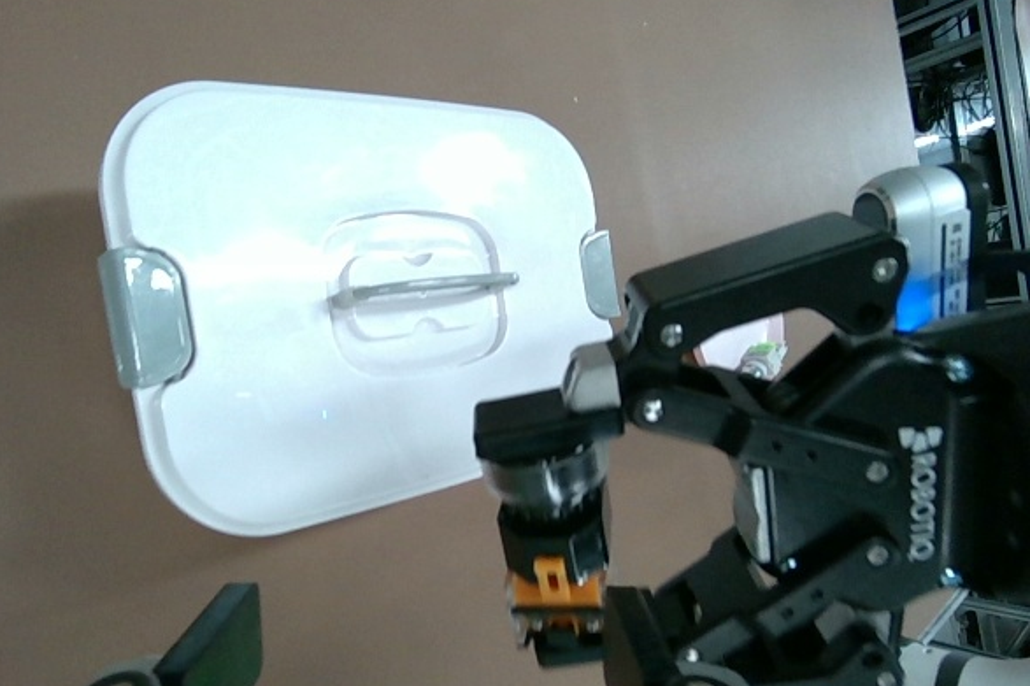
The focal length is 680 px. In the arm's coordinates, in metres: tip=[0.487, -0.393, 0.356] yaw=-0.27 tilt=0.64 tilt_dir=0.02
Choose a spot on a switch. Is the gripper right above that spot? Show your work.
Switch: at (546, 571)
Going straight down, the gripper lands at: (151, 509)
Offset right in the image ~ 0.038 m
Offset up in the image ~ 0.009 m (as if seen from straight overhead; perspective puts the point's pixel below the landing spot)
Image right, in the arm's axes = (cos(yaw), sin(yaw)) = (cos(-0.27), sin(-0.27)) = (0.964, -0.267)
Image up, in the arm's axes = (-sin(yaw), cos(yaw)) = (0.267, 0.964)
Move = offset right * image right + offset up * image up = 0.038 * (0.964, -0.267) + 0.009 * (0.267, 0.964) = (0.039, -0.001) m
New position = tip + move = (0.487, -0.393) + (0.039, -0.001) = (0.526, -0.394) m
Length of the move = sqrt(0.039**2 + (-0.001)**2) = 0.039 m
Lined up (within 0.02 m)? 0.039 >= 0.02, so no
